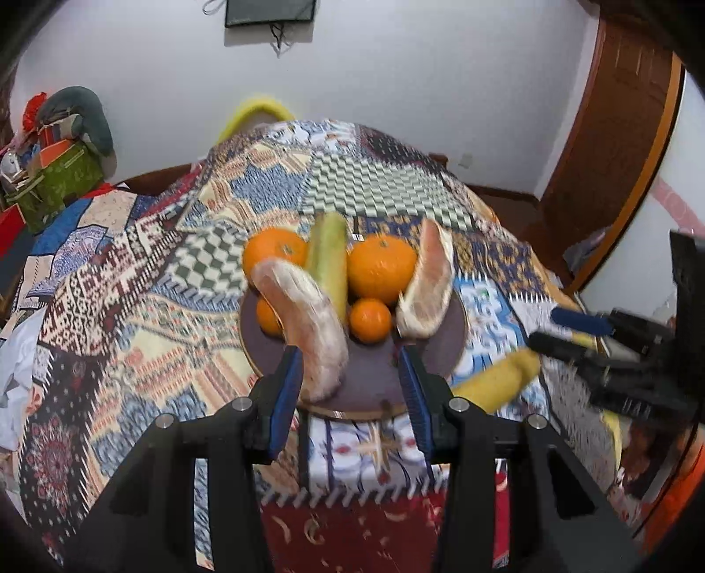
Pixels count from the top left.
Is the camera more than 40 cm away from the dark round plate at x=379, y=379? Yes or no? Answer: no
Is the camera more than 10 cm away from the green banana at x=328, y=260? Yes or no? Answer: yes
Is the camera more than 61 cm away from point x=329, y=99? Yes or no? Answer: yes
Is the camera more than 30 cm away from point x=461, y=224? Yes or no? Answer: yes
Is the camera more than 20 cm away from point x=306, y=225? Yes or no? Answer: yes
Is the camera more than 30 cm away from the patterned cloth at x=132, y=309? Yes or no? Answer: no
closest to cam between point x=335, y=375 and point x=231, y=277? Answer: point x=335, y=375
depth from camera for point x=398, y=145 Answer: about 55.9 cm
